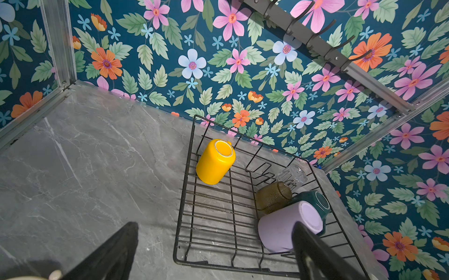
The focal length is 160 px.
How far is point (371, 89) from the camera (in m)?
0.55
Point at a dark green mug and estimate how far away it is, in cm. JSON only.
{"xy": [312, 196], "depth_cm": 40.8}
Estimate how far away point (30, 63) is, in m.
0.39
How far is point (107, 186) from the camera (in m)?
0.34
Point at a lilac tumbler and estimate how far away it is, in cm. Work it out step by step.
Pixel: (276, 224)
Edges: (261, 240), (319, 214)
Size in pixels = sqrt((319 - 261)^2 + (240 - 214)^2) = 64 px
True size ≈ 14.5 cm
Depth = focal length * true size / size in pixels = 160 * 14.5 / 64 = 36.2 cm
